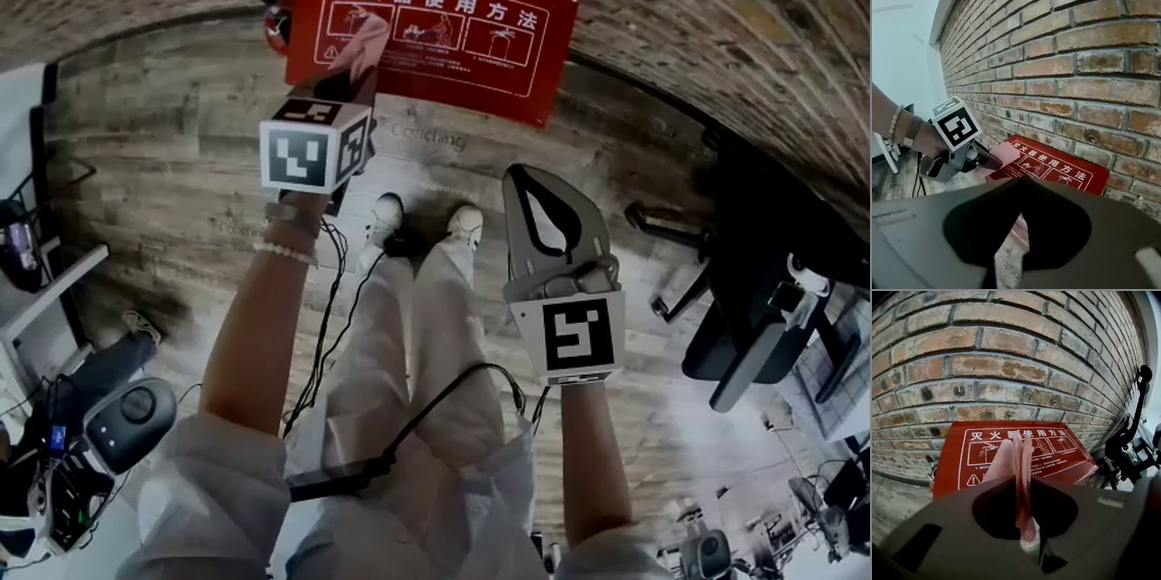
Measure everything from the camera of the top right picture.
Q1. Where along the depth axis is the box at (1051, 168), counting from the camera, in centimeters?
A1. Around 31.8cm.

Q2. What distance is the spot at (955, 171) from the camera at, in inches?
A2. Approximately 9.4in.

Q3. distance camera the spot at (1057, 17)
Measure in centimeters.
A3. 19.1cm from the camera.

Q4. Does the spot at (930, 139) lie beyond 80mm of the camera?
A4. yep

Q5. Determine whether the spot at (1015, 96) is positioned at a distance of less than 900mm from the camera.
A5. yep

